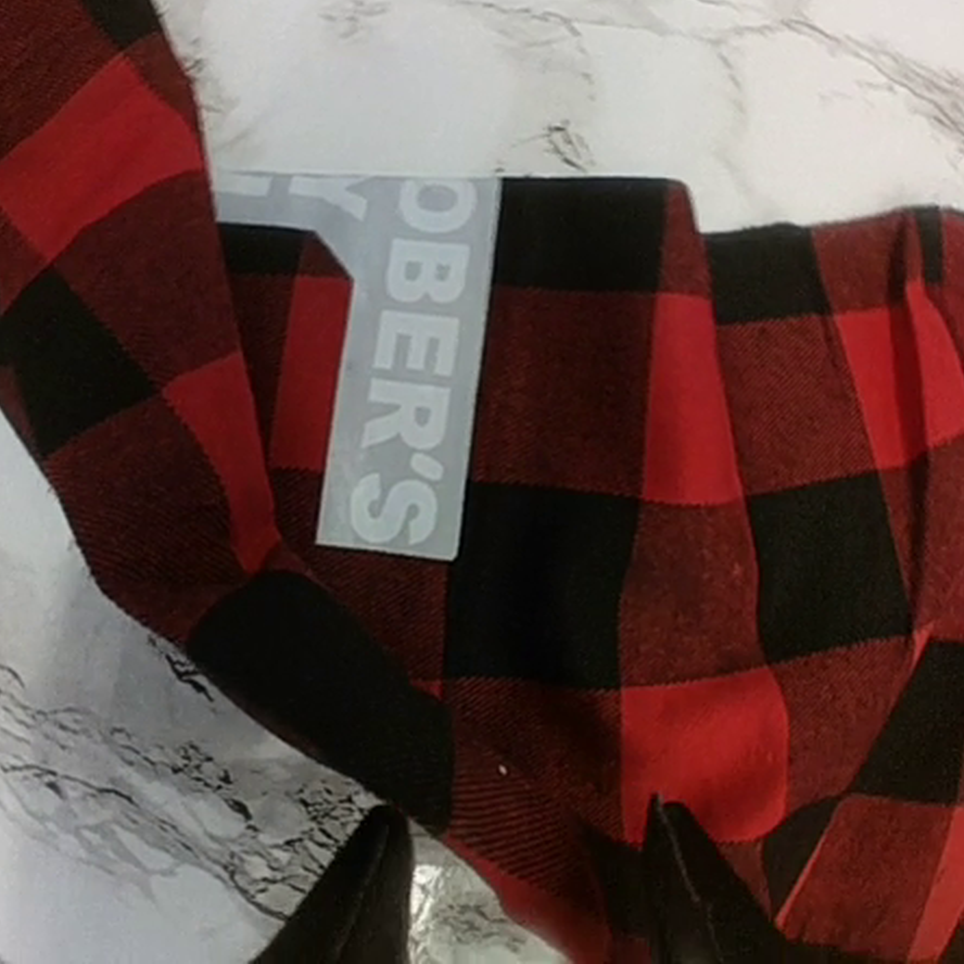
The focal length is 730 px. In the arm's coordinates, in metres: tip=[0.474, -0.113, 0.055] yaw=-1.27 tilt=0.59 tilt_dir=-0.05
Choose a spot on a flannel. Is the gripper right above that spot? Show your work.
Flannel: pixel (828, 567)
Where the gripper would land: (528, 838)
Offset right in the picture ≈ 0.074 m
Offset up in the picture ≈ 0.035 m
Picture right, in the arm's axes = (cos(yaw), sin(yaw)) = (cos(-1.27), sin(-1.27)) = (0.296, -0.955)
Picture up, in the arm's axes = (-sin(yaw), cos(yaw)) = (0.955, 0.296)
Move = offset right · picture right + offset up · picture up = 0.074 · (0.296, -0.955) + 0.035 · (0.955, 0.296) = (0.055, -0.060) m
Goal = tip + move = (0.474, -0.113) + (0.055, -0.060) = (0.529, -0.173) m
Distance to move = √(0.055² + (-0.060)²) = 0.081 m
Lined up (within 0.02 m)? 0.081 ≥ 0.02, so no
